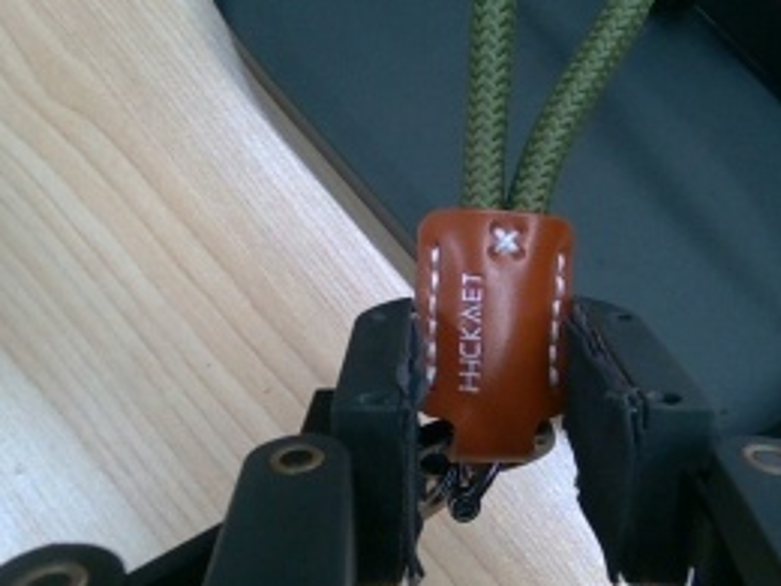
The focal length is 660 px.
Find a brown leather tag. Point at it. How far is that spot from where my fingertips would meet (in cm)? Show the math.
Where the fingertips would meet: at (489, 353), depth ≈ 11.2 cm
Brown leather tag: at (494, 253), depth ≈ 8.4 cm
Ahead = object depth − fingertip depth = 8.4 − 11.2 = -2.8 cm
Right of the fingertips ≈ -0.2 cm
Down from the fingertips ≈ -1.4 cm
Total distance = √(ahead² + right² + down²) = √((-2.8)² + (-0.2)² + (-1.4)²) = 3.1 cm
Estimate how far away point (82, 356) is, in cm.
22.7
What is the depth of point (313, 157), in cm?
24.2
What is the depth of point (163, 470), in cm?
22.0
